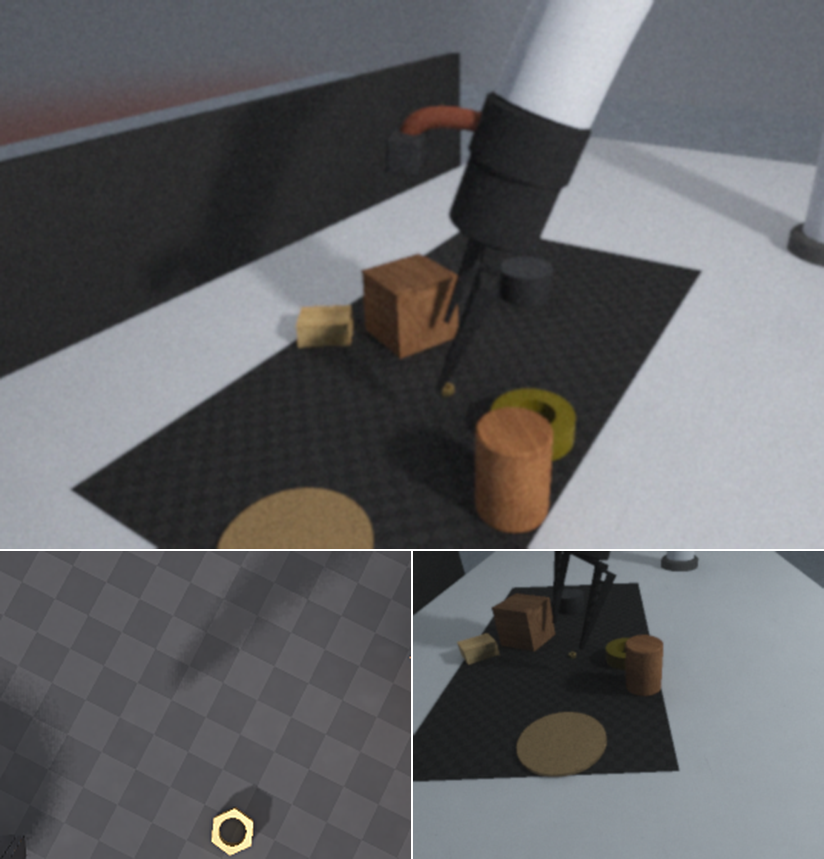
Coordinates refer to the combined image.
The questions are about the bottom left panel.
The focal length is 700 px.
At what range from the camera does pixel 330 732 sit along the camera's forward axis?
6.98 inches

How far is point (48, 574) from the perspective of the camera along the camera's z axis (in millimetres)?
184

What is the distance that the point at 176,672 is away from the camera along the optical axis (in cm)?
18.1

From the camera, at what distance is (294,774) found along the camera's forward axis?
0.18m

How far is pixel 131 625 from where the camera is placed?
0.18 m
